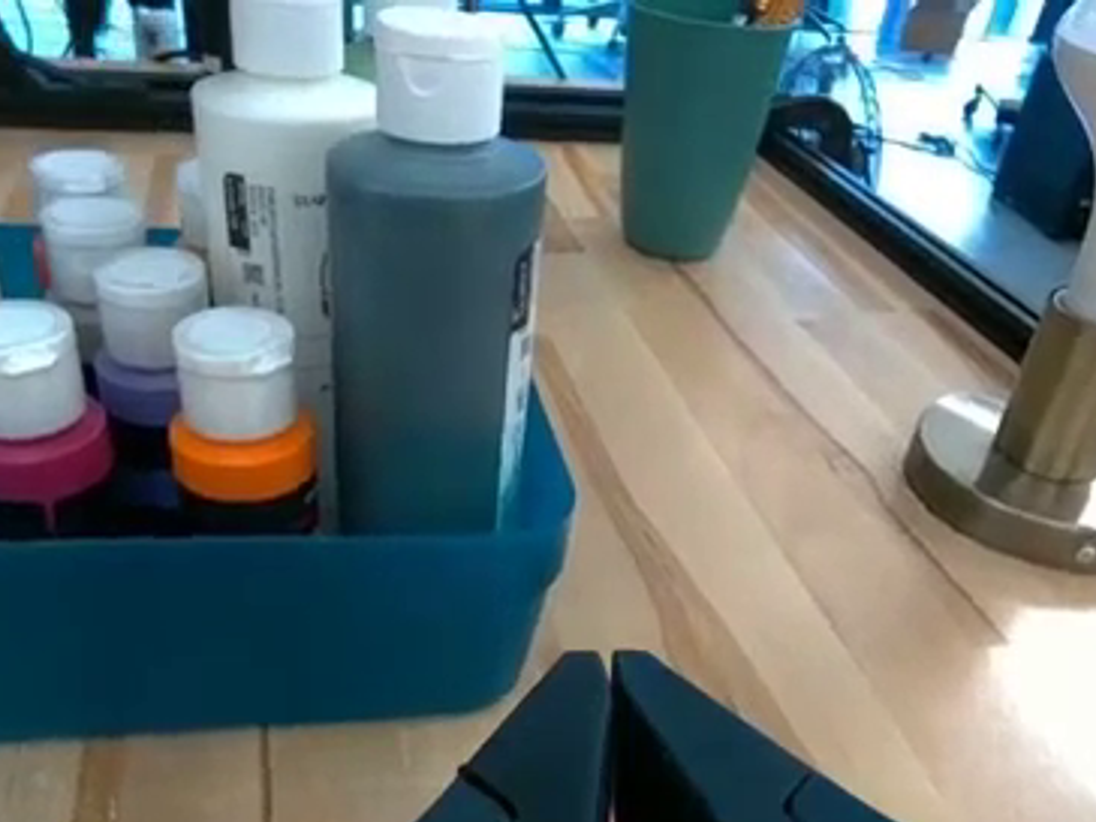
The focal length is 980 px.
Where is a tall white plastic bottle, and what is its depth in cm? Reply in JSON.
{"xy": [281, 106], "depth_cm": 23.3}
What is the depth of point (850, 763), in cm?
26.8
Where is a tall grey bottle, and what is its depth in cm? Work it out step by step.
Position in the image: (435, 191)
Opposite edges: (332, 270), (537, 270)
Apparent size = 537 - 332 = 205 px
Real size ≈ 4.6 cm
Distance = focal length · real size / apparent size = 980 · 4.6 / 205 = 22.0 cm
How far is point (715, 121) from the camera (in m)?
0.49
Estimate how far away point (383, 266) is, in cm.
21.4
